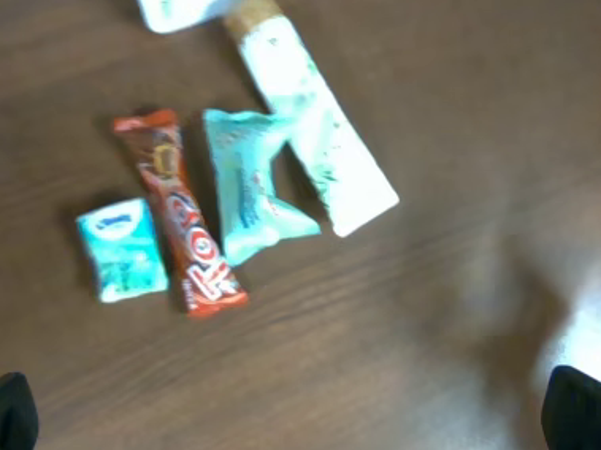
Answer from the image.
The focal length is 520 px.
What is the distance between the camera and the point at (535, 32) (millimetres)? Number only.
518
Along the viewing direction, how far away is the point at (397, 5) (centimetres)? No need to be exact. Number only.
50
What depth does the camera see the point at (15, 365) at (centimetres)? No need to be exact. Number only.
41
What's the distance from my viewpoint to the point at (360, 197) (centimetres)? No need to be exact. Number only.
44
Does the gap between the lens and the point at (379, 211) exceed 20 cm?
Yes
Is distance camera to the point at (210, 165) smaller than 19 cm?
No
